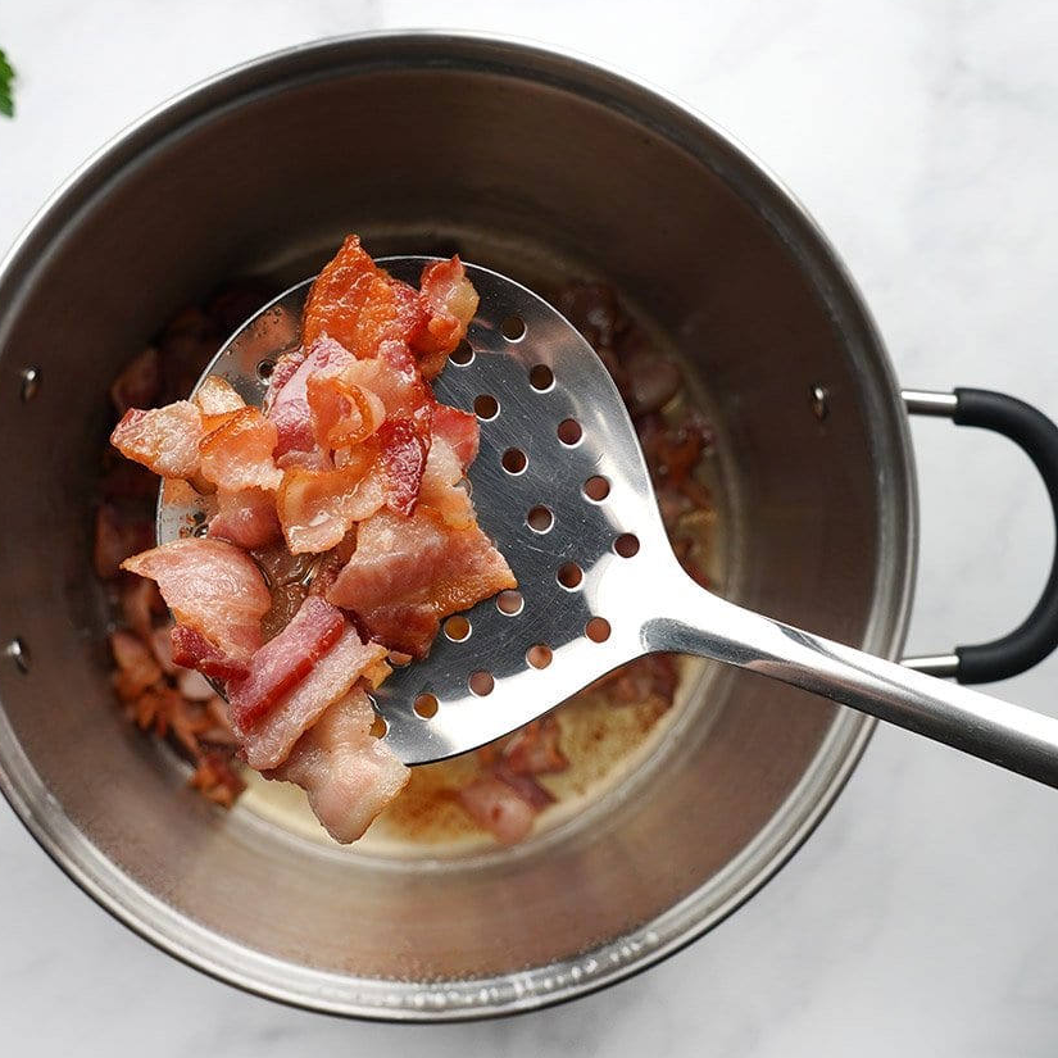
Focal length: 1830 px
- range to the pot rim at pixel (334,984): 0.491 m
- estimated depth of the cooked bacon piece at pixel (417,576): 0.466 m
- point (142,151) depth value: 0.490 m
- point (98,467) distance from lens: 0.559 m
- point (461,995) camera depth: 0.489 m
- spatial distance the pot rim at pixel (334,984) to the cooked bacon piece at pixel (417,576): 0.115 m
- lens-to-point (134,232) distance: 0.514 m
